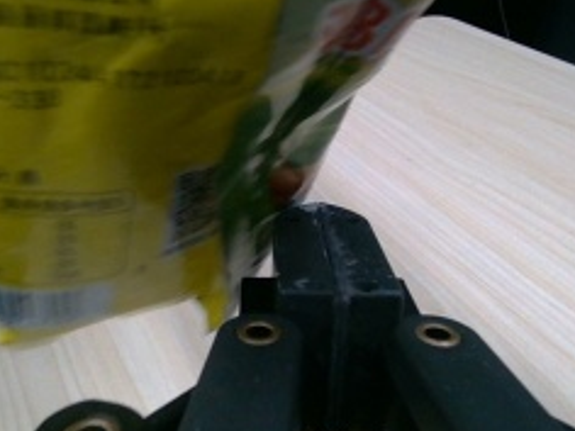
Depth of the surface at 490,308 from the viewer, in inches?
11.1 inches

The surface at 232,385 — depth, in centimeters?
6.1 centimeters

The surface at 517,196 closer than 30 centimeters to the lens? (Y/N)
N

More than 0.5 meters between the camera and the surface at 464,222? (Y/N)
N

